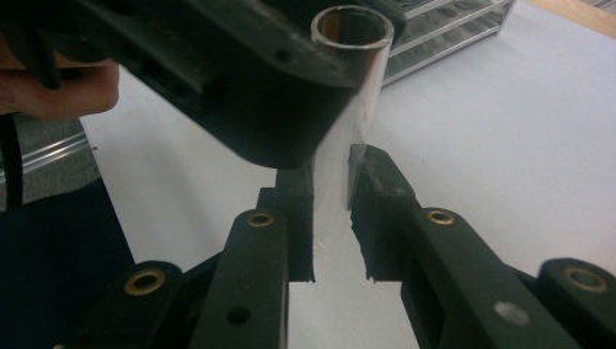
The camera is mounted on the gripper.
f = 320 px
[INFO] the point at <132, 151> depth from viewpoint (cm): 25.6
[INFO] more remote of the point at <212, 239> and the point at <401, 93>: point at <401, 93>
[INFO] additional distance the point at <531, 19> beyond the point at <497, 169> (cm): 11.4
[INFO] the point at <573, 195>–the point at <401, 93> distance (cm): 15.2
